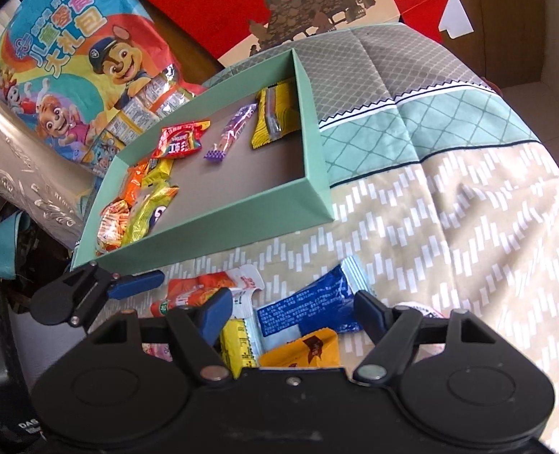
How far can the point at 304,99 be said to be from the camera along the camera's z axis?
233 millimetres

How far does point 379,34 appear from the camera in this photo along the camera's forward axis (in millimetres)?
324

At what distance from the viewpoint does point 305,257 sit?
8.31 inches

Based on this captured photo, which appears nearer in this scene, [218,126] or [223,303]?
[223,303]

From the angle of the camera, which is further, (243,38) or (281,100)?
(243,38)

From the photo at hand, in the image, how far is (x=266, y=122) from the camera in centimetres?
28.9

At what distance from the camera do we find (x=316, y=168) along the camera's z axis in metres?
0.20

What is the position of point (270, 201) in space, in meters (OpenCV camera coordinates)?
(-0.006, -0.018, 0.189)

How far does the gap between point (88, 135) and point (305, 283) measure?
528mm

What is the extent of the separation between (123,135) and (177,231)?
1.183 feet

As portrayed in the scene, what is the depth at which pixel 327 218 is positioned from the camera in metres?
0.21

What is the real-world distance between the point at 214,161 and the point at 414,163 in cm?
23.6

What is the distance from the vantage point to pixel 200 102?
1.175 feet

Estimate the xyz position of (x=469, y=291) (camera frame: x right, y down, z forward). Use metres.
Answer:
(0.121, 0.042, 0.137)

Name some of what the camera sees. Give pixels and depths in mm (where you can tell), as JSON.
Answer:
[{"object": "blue packet", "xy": [310, 309], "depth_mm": 178}, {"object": "patterned cloth", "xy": [444, 225], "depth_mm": 163}, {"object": "green box", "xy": [310, 136]}]

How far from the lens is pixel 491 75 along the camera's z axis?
632 millimetres

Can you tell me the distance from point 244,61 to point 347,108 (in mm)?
280

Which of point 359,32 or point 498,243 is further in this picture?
point 359,32
